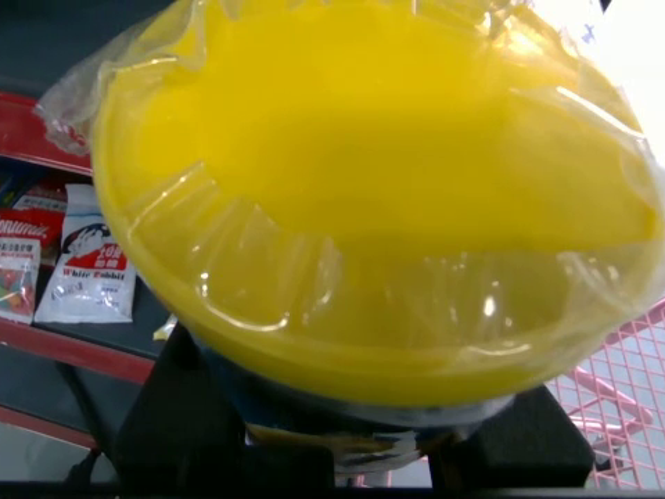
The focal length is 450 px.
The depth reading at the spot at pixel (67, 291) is 61 centimetres.
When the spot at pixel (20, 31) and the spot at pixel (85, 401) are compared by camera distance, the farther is the spot at pixel (85, 401).
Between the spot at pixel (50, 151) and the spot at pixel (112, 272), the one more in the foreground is the spot at pixel (50, 151).
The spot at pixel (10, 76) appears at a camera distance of 26 centimetres.
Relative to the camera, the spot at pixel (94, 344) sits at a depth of 60 centimetres.
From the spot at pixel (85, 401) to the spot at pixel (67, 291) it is 43 centimetres.
